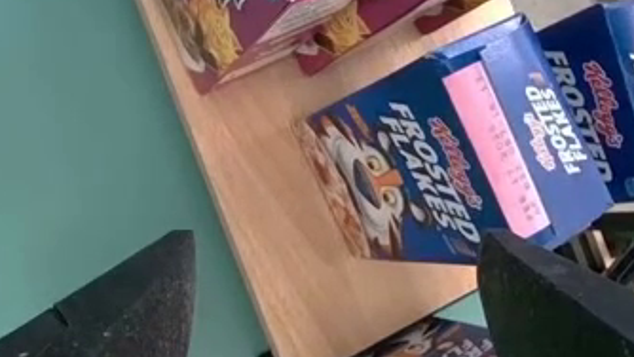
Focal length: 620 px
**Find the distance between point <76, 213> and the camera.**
around 30.5 centimeters

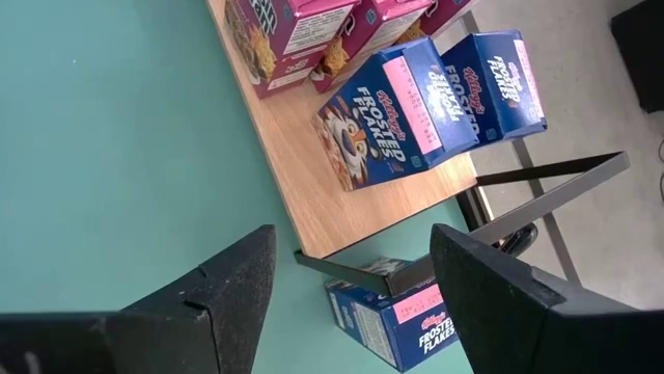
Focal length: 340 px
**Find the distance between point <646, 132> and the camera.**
around 199.2 centimeters

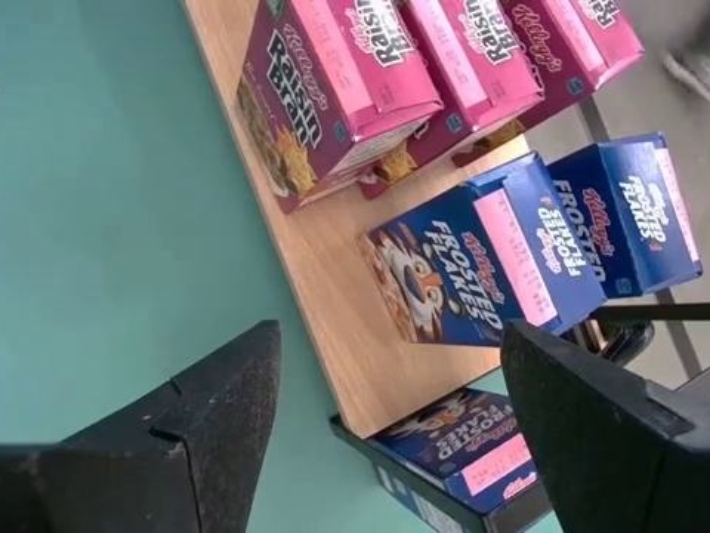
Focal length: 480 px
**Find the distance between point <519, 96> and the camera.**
around 21.9 centimeters

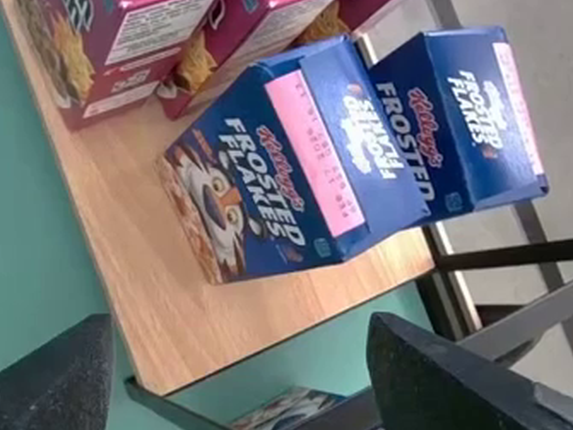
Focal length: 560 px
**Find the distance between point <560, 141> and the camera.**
around 187.3 centimeters

